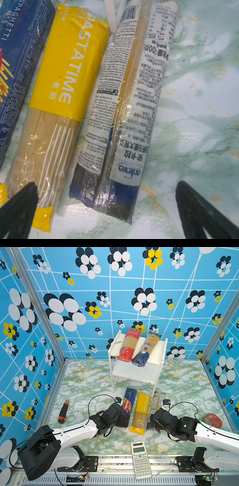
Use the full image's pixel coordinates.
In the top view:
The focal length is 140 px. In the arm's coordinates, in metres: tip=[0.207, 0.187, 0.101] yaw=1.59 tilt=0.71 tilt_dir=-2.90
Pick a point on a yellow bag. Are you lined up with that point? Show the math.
Yellow bag: at (67, 76)
Where the gripper would land if lowered straight down: (114, 171)
Error right in the image ≈ -0.058 m
Error up in the image ≈ 0.105 m
Image right, in the arm's axes = (cos(yaw), sin(yaw)) = (cos(1.59), sin(1.59)) = (-0.019, 1.000)
Image up, in the arm's axes = (-sin(yaw), cos(yaw)) = (-1.000, -0.019)
Move = error right × image right + error up × image up = -0.058 × (-0.019, 1.000) + 0.105 × (-1.000, -0.019) = (-0.104, -0.060) m
Goal = tip + move = (0.207, 0.187) + (-0.104, -0.060) = (0.103, 0.127) m
Distance to move = √((-0.104)² + (-0.060)²) = 0.120 m
Lined up (within 0.02 m)? 0.120 ≥ 0.02, so no
